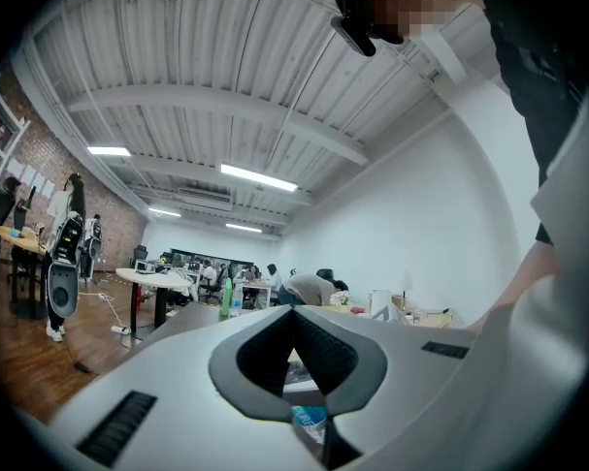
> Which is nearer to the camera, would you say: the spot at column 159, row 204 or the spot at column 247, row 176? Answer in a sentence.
Comparing how far the spot at column 159, row 204 and the spot at column 247, row 176 are from the camera, the nearer is the spot at column 247, row 176.
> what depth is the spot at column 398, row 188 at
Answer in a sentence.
The camera is separated from the spot at column 398, row 188 by 1.5 meters.
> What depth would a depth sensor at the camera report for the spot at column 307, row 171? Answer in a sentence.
The camera is separated from the spot at column 307, row 171 by 2.6 meters.
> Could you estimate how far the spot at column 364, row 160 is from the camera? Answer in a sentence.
The spot at column 364, row 160 appears at a camera distance of 1.8 meters.
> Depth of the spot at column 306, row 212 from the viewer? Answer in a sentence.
The camera's distance to the spot at column 306, row 212 comes out to 3.8 meters.
